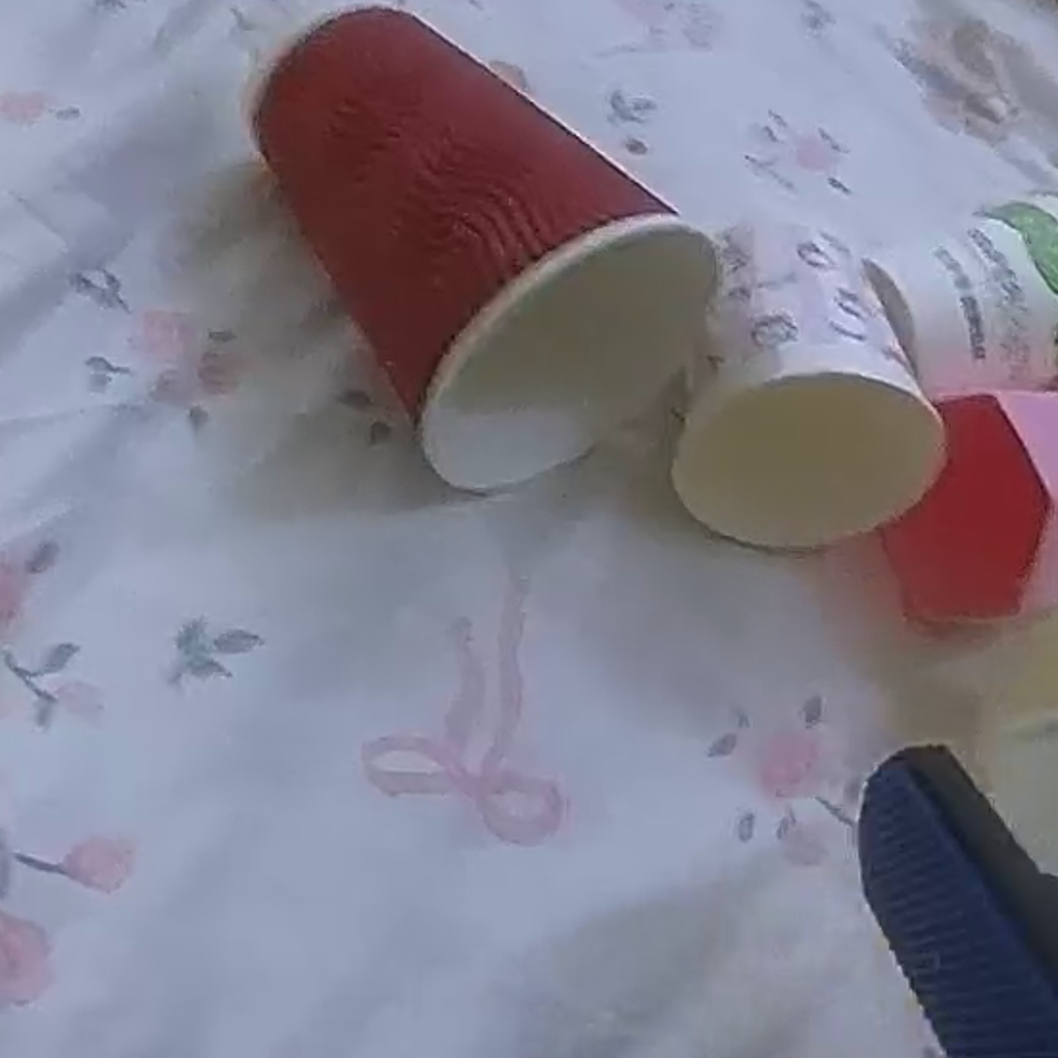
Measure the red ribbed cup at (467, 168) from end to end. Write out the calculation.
Real size ≈ 13.2 cm
Edges: (376, 8), (613, 427)
Apparent size = sqrt((613 - 376)^2 + (427 - 8)^2) = 481 px
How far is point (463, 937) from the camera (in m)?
0.240
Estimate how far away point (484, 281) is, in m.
0.254
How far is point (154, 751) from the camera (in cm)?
24.4
